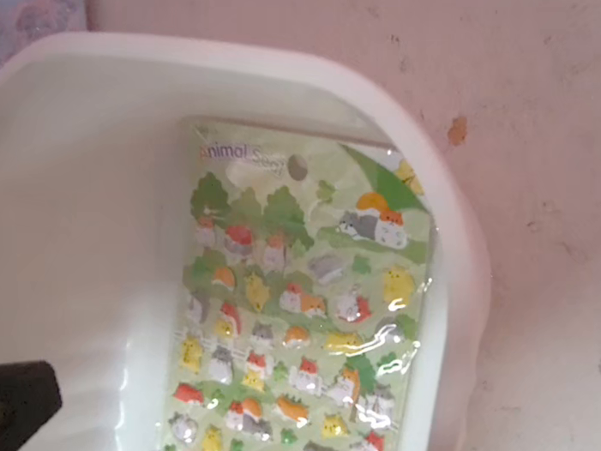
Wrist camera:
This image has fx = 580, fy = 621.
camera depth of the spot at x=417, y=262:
18 centimeters
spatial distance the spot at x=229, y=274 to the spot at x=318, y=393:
5 centimeters
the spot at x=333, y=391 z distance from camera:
19 centimeters
